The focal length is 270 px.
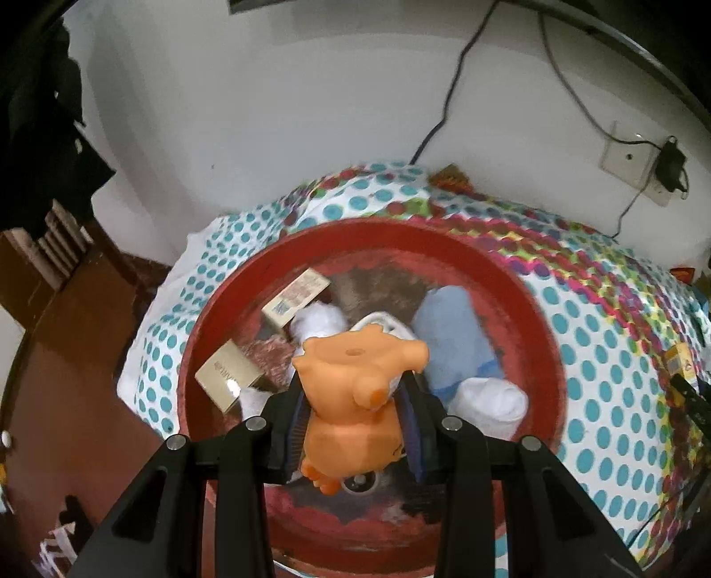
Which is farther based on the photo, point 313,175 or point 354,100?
point 313,175

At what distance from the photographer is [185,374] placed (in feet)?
0.63

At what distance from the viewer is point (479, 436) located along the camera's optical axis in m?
0.07

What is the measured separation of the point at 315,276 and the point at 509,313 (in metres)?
0.20

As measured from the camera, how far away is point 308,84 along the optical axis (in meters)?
0.32

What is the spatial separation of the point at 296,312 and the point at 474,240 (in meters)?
0.23

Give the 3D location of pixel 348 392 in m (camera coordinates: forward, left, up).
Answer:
(0.092, 0.002, -0.032)

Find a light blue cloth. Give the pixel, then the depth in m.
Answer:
(453, 337), 0.205 m

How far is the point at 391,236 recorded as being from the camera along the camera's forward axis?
29.6 centimetres

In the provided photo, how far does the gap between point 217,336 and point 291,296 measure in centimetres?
8.5

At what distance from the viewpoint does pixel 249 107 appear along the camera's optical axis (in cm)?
37.5

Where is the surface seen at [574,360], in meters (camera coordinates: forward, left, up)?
(0.214, -0.231, -0.061)

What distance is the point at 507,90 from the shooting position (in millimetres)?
235

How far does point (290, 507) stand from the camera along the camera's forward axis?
163 millimetres

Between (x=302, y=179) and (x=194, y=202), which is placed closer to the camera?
(x=302, y=179)

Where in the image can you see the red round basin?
[510,276]

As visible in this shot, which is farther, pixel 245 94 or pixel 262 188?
pixel 262 188

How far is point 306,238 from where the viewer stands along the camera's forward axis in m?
0.28

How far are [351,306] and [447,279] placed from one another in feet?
0.35
